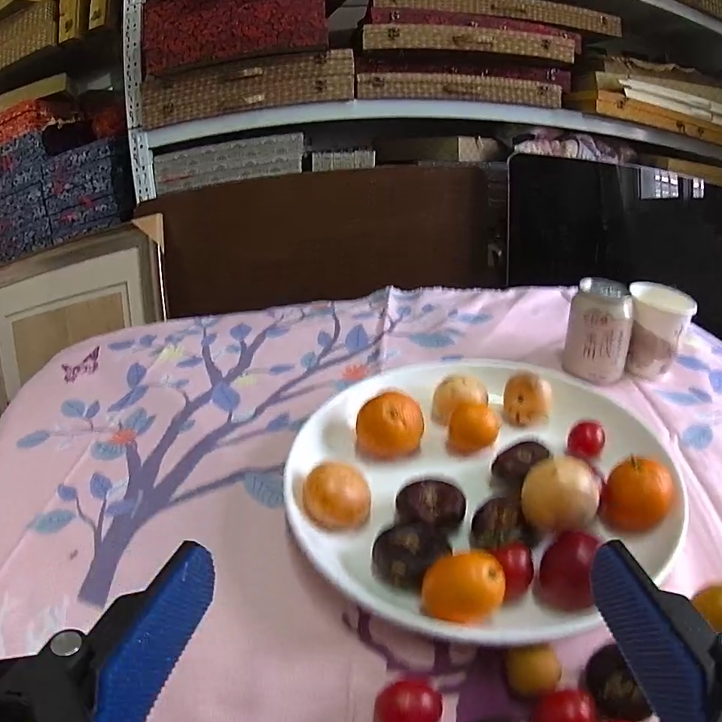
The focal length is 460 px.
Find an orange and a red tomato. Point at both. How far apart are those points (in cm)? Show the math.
Orange: pixel (463, 586), depth ≈ 19.2 cm
Red tomato: pixel (409, 707), depth ≈ 16.5 cm
Offset across the image ≈ 5.2 cm
Depth offset = 19.2 - 16.5 = 2.7 cm
Distance = sqrt(offset across the image^2 + depth offset^2) = sqrt(5.2^2 + 2.7^2) = 5.9 cm
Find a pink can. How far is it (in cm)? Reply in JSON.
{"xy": [598, 329], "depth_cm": 39.8}
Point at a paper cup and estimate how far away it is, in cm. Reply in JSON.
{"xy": [661, 329], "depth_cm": 39.3}
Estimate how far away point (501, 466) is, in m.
0.293
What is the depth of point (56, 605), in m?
0.213
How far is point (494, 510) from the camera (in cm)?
25.8
